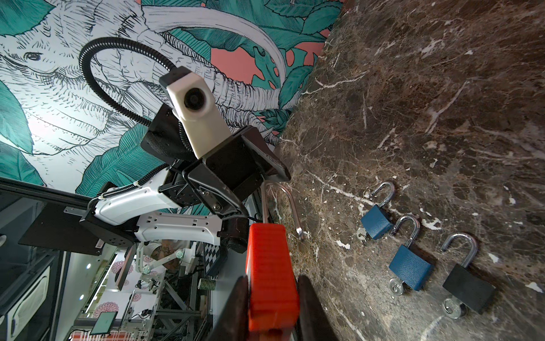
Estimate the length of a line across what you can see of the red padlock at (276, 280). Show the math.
Actual size ≈ 2.0 cm
Opposite edges: (248, 282), (295, 280)
Apparent size = √((295 − 248)² + (282 − 280)²) = 47 px
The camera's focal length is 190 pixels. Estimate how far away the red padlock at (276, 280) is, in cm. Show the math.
Distance from the camera = focal length × actual size / apparent size = 190 × 2.0 / 47 = 8.1 cm
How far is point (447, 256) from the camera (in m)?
0.213
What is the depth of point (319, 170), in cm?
45.6
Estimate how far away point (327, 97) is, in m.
0.518
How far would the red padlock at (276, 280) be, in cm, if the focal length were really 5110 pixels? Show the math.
Distance from the camera = focal length × actual size / apparent size = 5110 × 2.0 / 47 = 217.4 cm
